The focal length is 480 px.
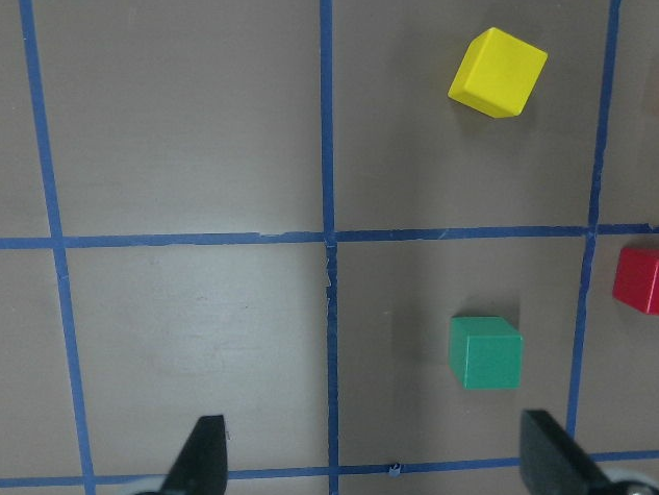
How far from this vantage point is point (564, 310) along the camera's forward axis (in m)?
0.46

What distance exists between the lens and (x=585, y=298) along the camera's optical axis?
0.46 meters

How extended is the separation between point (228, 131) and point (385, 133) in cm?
13.4

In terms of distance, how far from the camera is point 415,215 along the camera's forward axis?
1.419ft

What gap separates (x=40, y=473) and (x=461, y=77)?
53.2 cm

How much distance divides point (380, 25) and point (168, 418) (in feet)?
1.32

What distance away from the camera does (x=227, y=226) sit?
427 mm

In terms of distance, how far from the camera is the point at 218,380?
1.498ft

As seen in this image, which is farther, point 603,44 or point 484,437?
point 484,437

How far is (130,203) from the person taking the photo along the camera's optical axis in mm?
419

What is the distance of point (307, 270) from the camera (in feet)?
1.44

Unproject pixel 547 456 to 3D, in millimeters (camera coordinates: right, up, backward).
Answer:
(57, -55, -126)

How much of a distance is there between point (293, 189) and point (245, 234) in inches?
2.32

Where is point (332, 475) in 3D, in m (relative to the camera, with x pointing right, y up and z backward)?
(0.003, -0.229, -0.483)

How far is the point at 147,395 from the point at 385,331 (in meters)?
0.23

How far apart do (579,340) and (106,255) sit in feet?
1.47

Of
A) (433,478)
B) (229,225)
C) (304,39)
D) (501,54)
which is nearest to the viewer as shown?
(501,54)

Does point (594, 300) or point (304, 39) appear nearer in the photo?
point (304, 39)

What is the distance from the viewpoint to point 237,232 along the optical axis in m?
0.43

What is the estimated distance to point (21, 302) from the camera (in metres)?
0.43

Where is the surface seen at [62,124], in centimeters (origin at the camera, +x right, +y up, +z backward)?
(-22.2, 10.2, -40.3)

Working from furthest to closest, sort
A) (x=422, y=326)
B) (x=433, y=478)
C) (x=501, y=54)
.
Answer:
(x=433, y=478)
(x=422, y=326)
(x=501, y=54)

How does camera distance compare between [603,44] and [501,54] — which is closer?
[501,54]
